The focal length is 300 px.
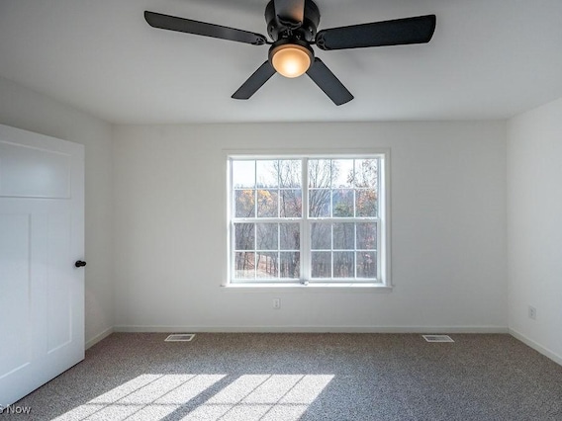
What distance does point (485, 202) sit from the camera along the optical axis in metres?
3.21

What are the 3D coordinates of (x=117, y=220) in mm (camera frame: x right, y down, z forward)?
(-1874, 119, 3492)

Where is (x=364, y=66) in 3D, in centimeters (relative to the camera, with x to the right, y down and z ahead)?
(59, -101, 206)

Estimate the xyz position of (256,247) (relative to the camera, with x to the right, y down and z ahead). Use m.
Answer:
(-0.28, 0.44, 3.53)

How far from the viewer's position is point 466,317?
321 centimetres

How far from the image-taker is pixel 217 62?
6.71 feet

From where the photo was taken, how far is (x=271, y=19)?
1.40 m

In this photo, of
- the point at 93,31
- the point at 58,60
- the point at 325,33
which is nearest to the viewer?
the point at 325,33

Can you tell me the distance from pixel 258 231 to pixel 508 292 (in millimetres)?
2867

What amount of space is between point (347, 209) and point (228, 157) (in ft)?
4.98

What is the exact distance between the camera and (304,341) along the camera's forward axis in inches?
122

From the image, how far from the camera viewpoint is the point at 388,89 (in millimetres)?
2434

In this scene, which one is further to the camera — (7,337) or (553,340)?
(553,340)

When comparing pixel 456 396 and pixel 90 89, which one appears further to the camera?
pixel 90 89

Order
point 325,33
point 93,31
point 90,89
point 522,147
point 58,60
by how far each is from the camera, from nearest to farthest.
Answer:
1. point 325,33
2. point 93,31
3. point 58,60
4. point 90,89
5. point 522,147

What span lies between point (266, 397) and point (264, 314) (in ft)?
3.91

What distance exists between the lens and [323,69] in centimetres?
164

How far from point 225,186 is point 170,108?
3.19 ft

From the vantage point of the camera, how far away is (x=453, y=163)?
324 cm

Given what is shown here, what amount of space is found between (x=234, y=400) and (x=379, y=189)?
255 centimetres

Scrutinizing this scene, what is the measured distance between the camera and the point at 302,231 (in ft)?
11.4

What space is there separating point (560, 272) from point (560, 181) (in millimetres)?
812

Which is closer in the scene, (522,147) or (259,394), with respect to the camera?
(259,394)
